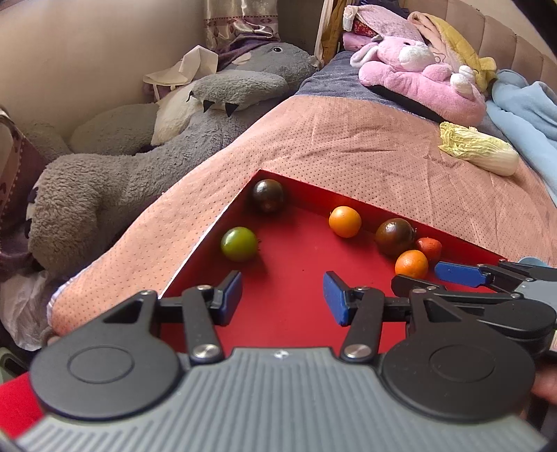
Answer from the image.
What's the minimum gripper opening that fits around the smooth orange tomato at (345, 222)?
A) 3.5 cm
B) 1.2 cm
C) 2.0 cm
A
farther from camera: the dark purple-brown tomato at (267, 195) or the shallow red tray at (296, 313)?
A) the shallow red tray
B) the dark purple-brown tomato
B
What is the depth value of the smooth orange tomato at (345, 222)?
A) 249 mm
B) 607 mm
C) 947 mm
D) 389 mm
A
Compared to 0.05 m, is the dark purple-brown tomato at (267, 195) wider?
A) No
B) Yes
A
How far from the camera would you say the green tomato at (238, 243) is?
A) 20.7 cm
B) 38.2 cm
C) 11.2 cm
A
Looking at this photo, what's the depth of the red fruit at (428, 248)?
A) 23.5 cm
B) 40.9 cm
A
